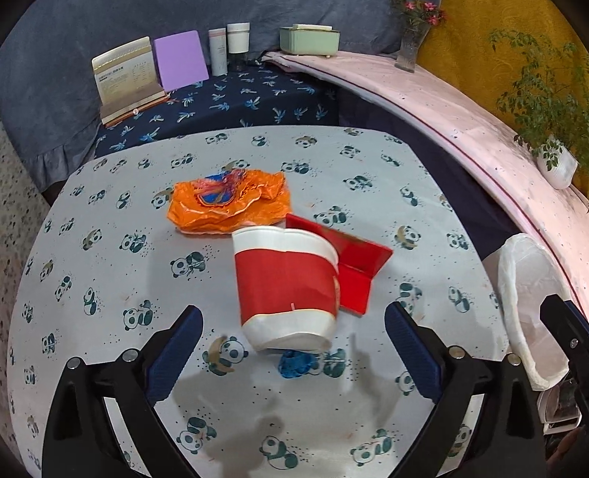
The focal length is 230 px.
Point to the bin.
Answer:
[526,306]

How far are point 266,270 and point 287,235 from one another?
3.4cm

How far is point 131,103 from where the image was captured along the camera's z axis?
0.46 meters

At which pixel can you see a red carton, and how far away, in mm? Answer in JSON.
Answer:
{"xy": [351, 265], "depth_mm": 205}

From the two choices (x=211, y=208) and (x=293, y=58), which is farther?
(x=293, y=58)

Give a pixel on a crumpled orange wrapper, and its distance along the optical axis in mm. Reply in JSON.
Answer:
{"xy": [230, 204], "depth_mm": 215}

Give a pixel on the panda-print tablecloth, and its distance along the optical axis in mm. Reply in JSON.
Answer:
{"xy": [139, 257], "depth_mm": 205}

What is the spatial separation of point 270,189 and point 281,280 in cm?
13.1

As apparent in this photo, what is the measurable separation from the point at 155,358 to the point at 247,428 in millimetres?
119

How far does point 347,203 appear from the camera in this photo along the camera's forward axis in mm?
260

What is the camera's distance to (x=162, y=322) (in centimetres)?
16.9

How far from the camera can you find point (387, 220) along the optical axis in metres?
0.25

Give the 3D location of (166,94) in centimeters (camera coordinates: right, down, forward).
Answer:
(-37.9, -42.9, 51.8)

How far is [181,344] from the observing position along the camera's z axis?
8.3 centimetres

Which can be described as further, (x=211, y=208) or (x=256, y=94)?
(x=256, y=94)

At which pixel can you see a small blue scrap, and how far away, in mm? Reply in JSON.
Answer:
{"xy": [296, 363], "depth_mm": 143}

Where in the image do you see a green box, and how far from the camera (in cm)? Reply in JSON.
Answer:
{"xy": [310, 39], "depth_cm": 56.9}

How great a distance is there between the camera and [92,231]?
22.1cm

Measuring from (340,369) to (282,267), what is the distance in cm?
9.4

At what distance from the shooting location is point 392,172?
0.997 ft

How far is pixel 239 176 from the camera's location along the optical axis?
0.800 feet

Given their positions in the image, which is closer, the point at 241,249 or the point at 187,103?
the point at 241,249

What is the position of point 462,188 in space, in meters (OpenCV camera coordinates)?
(0.413, -0.123, 0.456)
